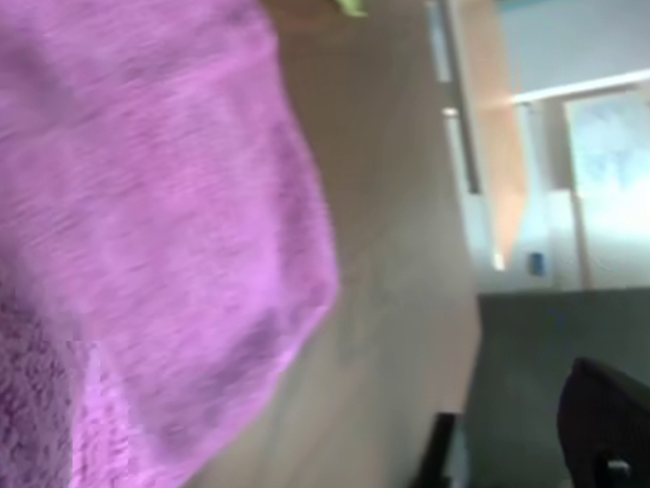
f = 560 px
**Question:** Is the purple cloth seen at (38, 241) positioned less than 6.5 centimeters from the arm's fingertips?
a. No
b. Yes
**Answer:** a.

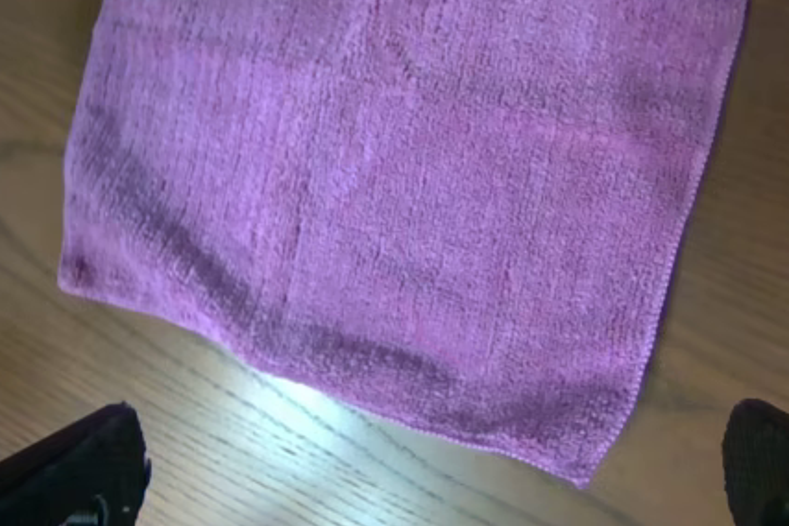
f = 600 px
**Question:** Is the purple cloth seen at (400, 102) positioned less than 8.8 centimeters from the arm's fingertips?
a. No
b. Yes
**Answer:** a.

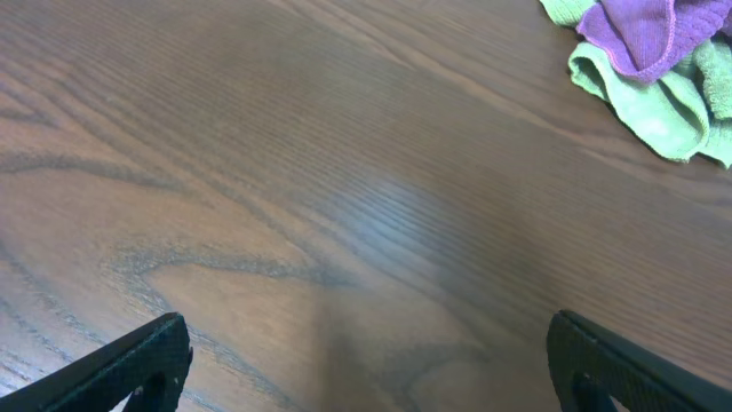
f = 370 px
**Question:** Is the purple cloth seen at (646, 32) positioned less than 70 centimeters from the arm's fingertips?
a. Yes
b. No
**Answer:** a.

